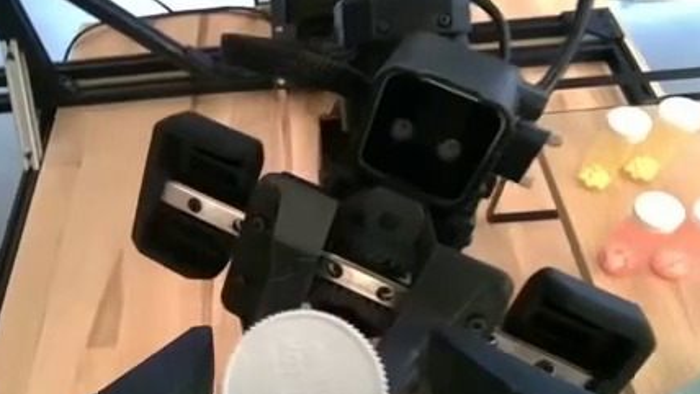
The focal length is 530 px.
Question: Estimate depth: the white cap at (303, 385). (Unit: m)
Answer: 0.093

Question: What direction, left or right, puts the gripper in line with the pink medicine bottle at (655, 219)?
Answer: right

Question: After a 0.1 m push forward along its pointing axis, is the end effector still shy of the pink medicine bottle at (655, 219)?
Answer: yes

